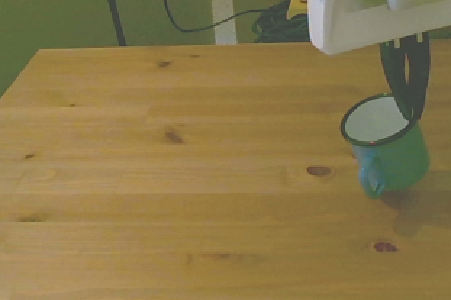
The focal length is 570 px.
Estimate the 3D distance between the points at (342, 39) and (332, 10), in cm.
3.3
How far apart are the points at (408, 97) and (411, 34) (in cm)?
7.0
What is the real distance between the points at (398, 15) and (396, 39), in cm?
2.8
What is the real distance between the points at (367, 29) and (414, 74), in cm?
8.1
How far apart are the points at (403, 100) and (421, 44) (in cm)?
6.4
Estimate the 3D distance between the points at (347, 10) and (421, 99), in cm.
14.0
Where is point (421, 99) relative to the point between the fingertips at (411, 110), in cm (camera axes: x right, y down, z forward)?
0.9, -1.3, -1.2
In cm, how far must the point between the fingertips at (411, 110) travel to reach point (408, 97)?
2.5
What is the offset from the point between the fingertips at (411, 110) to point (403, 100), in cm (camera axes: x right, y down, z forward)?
-1.2, -1.2, -1.8
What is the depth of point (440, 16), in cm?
60.1
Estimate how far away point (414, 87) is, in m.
0.622
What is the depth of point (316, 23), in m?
0.567
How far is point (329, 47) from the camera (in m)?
0.569
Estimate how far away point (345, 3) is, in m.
0.566
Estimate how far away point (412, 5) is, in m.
0.588
